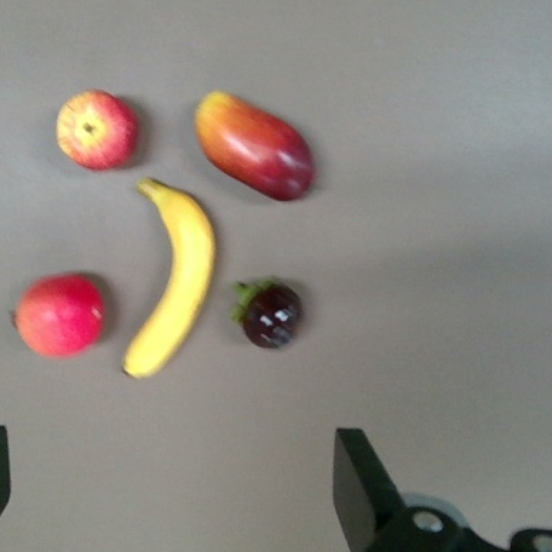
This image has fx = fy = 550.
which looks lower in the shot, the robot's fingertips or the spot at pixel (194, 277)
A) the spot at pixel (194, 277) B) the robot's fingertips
B) the robot's fingertips

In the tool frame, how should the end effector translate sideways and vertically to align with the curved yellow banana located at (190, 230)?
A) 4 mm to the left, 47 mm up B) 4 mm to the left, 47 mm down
A) 4 mm to the left, 47 mm up

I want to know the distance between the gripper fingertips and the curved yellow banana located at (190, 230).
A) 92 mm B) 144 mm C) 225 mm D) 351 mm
D) 351 mm

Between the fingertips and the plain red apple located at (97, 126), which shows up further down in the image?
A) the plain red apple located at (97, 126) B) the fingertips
B) the fingertips

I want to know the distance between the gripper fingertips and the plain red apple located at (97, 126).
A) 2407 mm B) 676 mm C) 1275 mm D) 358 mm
D) 358 mm

